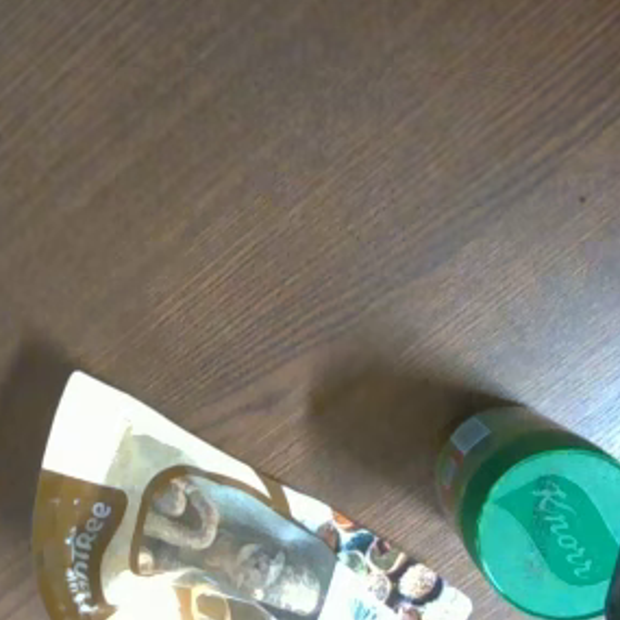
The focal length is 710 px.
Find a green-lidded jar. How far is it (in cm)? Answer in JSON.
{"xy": [547, 503], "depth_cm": 25.5}
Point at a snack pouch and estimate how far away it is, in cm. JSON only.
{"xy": [183, 549], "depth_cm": 31.3}
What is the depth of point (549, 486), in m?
0.25
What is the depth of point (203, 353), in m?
0.34
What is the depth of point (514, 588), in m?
0.26
